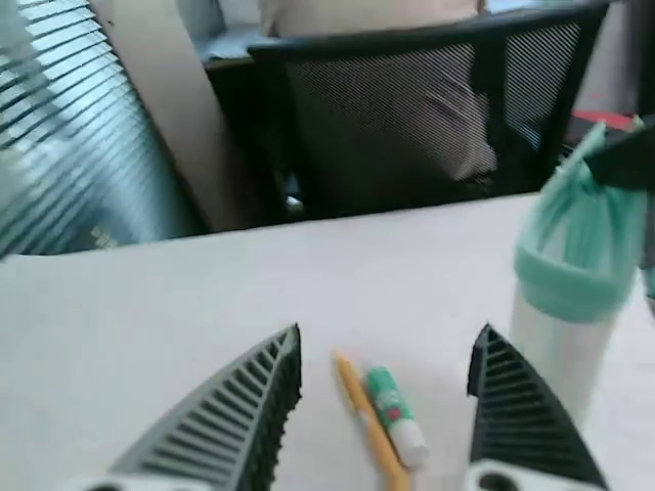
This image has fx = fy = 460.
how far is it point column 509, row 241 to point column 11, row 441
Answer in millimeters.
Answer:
485 mm.
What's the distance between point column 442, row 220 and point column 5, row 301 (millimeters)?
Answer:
544 mm.
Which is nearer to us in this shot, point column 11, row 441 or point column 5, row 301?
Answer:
Point column 11, row 441.
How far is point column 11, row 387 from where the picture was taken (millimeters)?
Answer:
452 mm.
